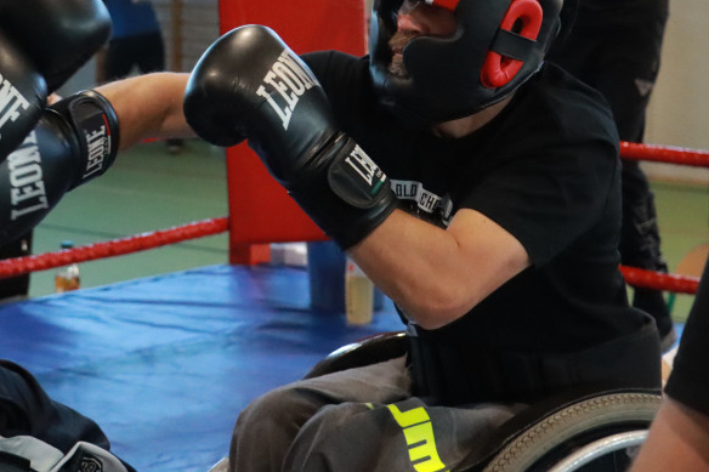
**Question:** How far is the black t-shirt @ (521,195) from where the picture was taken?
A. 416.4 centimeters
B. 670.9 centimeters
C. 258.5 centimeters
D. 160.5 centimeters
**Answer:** C.

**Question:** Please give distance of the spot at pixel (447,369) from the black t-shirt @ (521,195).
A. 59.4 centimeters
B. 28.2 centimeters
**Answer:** B.

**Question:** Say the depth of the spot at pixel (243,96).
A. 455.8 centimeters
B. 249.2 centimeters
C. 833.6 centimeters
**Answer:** B.

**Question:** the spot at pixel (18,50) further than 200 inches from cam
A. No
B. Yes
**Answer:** A.

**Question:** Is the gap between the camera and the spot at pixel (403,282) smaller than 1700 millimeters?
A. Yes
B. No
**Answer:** B.

